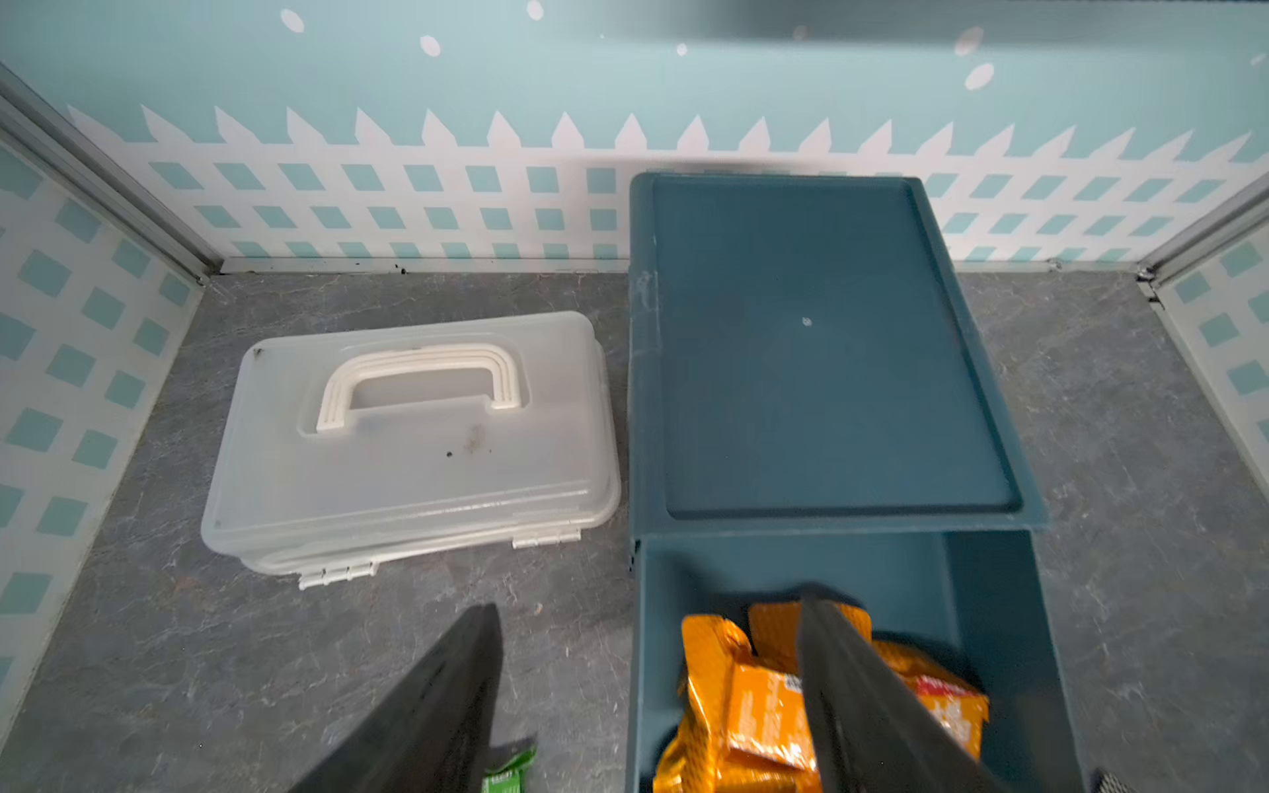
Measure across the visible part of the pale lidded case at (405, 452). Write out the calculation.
Actual size ≈ 25.6 cm
Opposite edges: (214, 470), (614, 433)
Apparent size = √((614 − 214)² + (470 − 433)²) = 402 px
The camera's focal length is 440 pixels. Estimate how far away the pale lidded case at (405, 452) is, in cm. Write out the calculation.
Distance = focal length × actual size ÷ apparent size = 440 × 25.6 ÷ 402 = 28.0 cm
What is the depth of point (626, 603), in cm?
38.0
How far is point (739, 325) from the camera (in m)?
0.236
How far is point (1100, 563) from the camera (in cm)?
40.9
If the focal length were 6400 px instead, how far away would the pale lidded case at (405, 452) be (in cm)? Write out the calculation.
Distance = focal length × actual size ÷ apparent size = 6400 × 25.6 ÷ 402 = 407.6 cm
